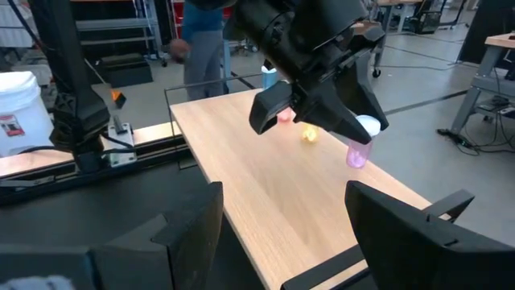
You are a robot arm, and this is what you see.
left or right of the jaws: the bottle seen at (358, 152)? right
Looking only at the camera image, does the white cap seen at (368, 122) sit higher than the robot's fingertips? yes
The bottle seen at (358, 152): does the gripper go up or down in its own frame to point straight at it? down
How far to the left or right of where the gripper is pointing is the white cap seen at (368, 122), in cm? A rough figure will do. right: 10
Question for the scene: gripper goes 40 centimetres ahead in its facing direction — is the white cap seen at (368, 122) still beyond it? no
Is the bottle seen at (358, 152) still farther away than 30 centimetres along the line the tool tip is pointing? no
